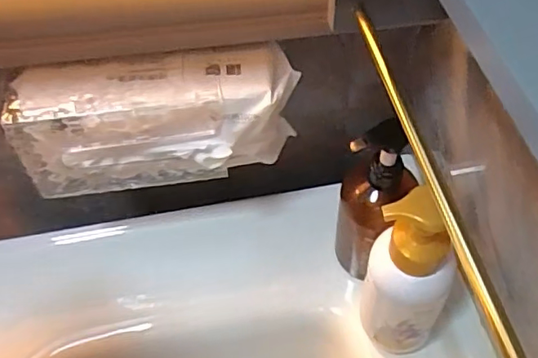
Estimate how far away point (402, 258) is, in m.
0.426
